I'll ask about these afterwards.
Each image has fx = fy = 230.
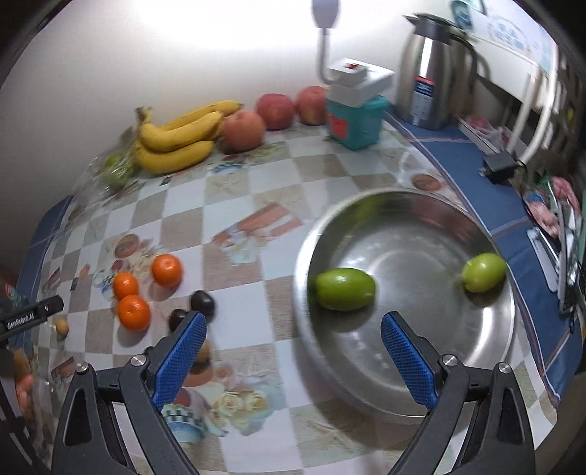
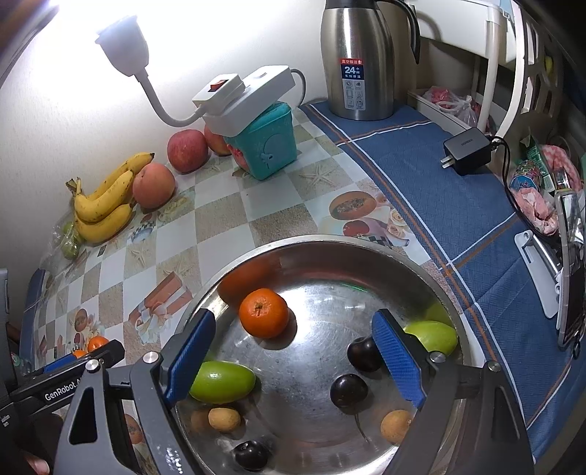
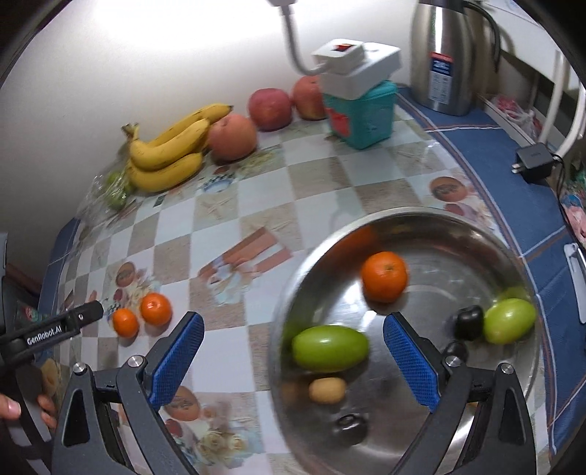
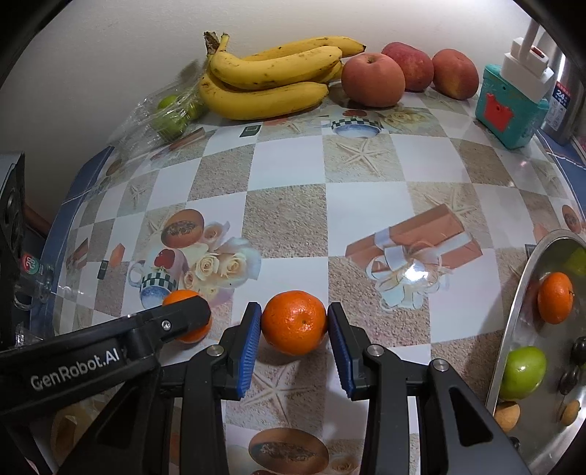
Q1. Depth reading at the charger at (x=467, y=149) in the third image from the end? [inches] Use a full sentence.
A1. The estimated depth of the charger at (x=467, y=149) in the third image from the end from the camera is 7.9 inches.

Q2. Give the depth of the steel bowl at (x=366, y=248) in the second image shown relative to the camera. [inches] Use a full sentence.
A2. The steel bowl at (x=366, y=248) in the second image shown has a depth from the camera of 6.7 inches.

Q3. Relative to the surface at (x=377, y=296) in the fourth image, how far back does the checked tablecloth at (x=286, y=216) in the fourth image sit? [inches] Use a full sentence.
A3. The depth of the checked tablecloth at (x=286, y=216) in the fourth image minus the depth of the surface at (x=377, y=296) in the fourth image comes out to 1.4 inches.

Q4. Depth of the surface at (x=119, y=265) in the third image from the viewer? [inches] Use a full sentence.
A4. By my estimate, the surface at (x=119, y=265) in the third image is 10.9 inches from the camera.

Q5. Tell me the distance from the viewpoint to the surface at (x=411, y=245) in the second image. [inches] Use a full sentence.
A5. The estimated depth of the surface at (x=411, y=245) in the second image from the camera is 7.7 inches.

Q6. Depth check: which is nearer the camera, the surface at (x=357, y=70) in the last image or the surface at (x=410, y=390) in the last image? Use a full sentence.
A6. The nearer to the camera, of the surface at (x=357, y=70) in the last image and the surface at (x=410, y=390) in the last image, is the surface at (x=410, y=390) in the last image.

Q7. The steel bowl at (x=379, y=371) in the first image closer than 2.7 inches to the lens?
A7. no

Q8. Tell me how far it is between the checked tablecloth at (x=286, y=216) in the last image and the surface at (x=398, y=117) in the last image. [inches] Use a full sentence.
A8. In the real scene, the checked tablecloth at (x=286, y=216) in the last image and the surface at (x=398, y=117) in the last image are separated by 6.6 inches, point to point.

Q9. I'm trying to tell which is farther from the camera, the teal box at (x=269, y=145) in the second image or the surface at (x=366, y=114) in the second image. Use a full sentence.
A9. Of the teal box at (x=269, y=145) in the second image and the surface at (x=366, y=114) in the second image, the one sitting further away is the surface at (x=366, y=114) in the second image.

